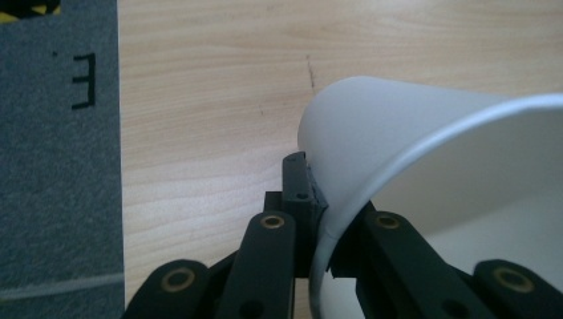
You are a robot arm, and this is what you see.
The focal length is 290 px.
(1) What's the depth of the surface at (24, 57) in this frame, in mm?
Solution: 967
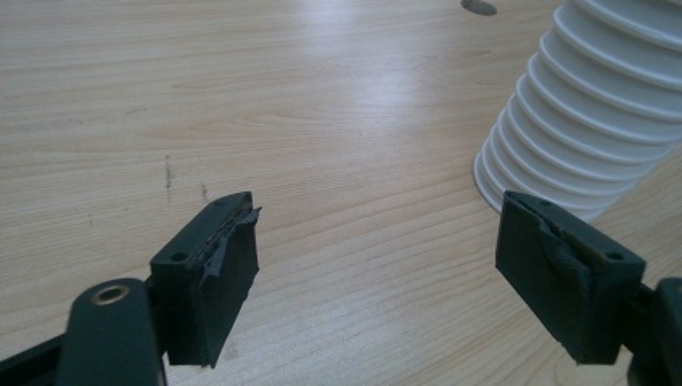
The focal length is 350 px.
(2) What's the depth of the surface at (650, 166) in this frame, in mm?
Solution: 189
